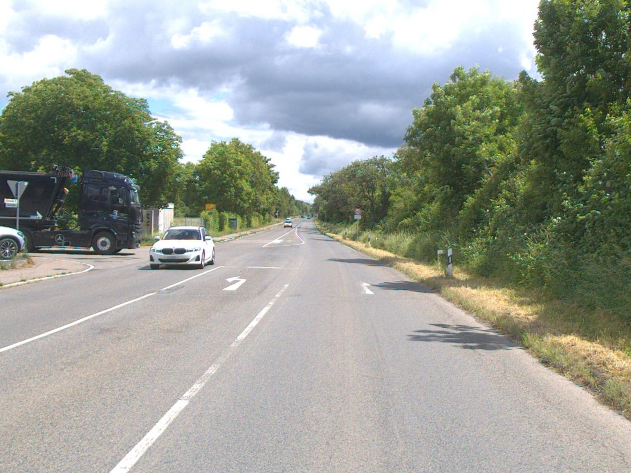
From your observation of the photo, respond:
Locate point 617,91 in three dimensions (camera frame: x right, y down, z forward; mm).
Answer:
(8810, -4036, 21474)

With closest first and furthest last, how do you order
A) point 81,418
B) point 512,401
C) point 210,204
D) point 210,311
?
1. point 81,418
2. point 512,401
3. point 210,311
4. point 210,204

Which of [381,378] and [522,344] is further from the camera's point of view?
[522,344]

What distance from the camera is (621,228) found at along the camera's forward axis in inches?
541

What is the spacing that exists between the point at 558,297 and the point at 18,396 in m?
10.8

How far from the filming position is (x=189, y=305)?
1448 centimetres

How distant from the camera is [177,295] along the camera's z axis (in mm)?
16695

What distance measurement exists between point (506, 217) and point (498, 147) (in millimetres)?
8933

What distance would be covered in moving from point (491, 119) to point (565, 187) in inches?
592

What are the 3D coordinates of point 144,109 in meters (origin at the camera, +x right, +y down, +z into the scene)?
(-10.50, -7.46, 47.57)

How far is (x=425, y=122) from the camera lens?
1395 inches

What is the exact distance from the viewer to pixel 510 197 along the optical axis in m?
27.9

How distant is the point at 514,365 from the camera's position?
27.7 ft

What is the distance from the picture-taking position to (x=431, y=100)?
3666cm

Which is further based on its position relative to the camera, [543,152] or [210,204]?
[210,204]

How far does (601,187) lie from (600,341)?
20.9 ft

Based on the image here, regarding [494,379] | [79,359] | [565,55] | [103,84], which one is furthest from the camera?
[103,84]

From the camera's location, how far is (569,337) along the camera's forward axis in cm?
943

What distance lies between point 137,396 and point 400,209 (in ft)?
188

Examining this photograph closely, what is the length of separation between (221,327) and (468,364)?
4322 millimetres

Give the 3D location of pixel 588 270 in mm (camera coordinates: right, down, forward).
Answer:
(5181, 611, 14064)

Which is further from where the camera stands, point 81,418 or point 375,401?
point 375,401

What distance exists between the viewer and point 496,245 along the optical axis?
22181 millimetres
